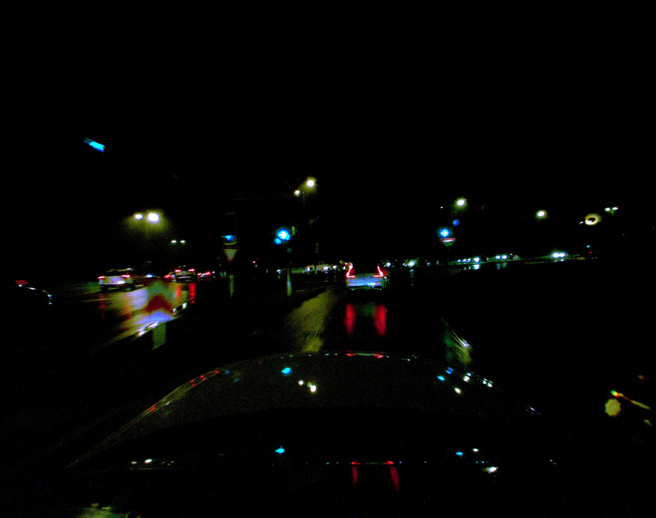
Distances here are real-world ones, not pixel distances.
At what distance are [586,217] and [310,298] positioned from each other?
2561 cm

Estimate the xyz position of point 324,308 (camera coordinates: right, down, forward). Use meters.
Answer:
(-0.26, 1.63, 7.89)

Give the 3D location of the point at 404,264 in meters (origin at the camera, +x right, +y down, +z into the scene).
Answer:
(10.68, 0.97, 36.73)

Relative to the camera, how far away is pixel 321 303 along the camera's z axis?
8.72 metres

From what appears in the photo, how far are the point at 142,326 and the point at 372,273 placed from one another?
7.60 meters

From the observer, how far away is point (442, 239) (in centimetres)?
1218

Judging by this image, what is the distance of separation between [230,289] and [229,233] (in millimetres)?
18417

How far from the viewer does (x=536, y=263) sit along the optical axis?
2213 centimetres

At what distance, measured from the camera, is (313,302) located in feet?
29.9

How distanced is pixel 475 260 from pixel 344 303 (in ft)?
148

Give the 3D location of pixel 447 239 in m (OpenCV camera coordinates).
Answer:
(5.68, -0.87, 12.09)

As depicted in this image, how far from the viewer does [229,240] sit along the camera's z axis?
103ft

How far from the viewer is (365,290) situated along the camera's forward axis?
1011cm

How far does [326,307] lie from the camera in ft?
26.5

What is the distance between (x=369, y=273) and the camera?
1005cm

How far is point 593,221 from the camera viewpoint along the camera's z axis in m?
20.4

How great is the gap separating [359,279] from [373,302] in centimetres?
162
